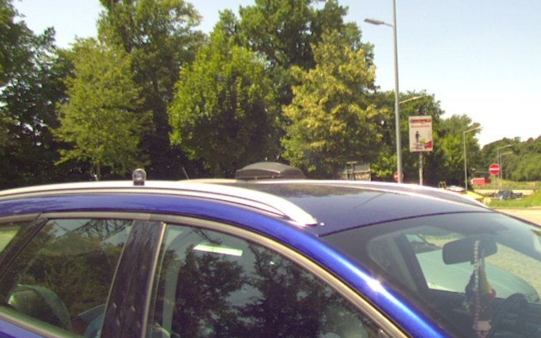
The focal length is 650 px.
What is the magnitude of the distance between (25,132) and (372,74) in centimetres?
2672

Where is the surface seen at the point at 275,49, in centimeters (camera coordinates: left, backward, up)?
(-64, -7025, 1241)

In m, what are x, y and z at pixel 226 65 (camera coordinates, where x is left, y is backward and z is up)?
(2.45, -37.59, 5.74)

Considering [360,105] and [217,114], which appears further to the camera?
[217,114]

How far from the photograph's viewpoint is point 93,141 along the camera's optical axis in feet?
109

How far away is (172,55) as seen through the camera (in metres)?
51.3

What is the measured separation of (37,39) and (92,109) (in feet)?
45.8

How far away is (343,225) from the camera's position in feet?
8.13

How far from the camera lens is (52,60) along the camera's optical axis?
4880 cm

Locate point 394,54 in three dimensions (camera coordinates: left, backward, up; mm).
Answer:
(-5165, -27001, 4628)

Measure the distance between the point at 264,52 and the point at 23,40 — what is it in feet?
111

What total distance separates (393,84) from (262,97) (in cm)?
1159

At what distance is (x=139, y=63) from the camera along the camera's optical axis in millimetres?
47240

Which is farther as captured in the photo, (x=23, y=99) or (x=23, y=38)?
(x=23, y=38)

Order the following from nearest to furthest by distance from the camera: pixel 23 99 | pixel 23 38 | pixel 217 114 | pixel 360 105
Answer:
pixel 360 105
pixel 217 114
pixel 23 99
pixel 23 38

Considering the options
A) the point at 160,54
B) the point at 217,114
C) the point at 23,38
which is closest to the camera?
the point at 217,114

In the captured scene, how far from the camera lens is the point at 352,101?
80.7 ft

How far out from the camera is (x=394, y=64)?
2703cm

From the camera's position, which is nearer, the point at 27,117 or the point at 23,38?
the point at 27,117

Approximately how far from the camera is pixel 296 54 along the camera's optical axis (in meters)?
71.5

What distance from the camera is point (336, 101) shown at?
2531 centimetres

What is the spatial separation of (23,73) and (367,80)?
2402 centimetres

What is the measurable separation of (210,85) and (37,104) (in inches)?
398
